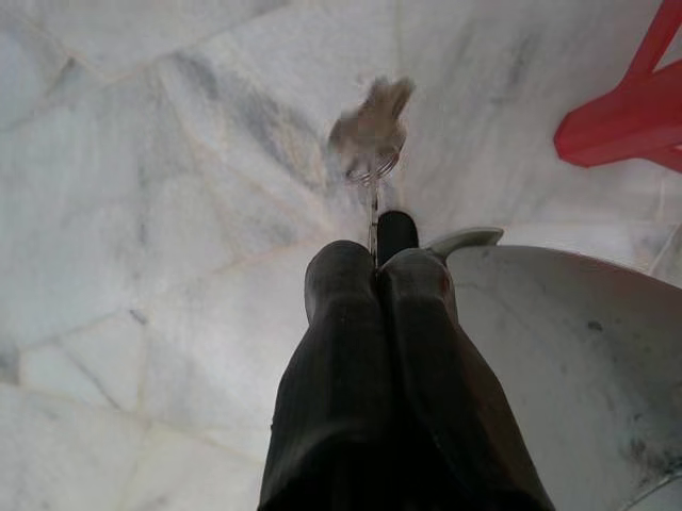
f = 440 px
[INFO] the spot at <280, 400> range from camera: 66 mm
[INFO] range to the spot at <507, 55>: 586 mm
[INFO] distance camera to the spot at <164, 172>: 629 mm
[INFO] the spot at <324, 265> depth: 93 mm
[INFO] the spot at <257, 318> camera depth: 641 mm
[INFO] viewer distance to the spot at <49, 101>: 631 mm
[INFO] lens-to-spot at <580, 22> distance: 577 mm
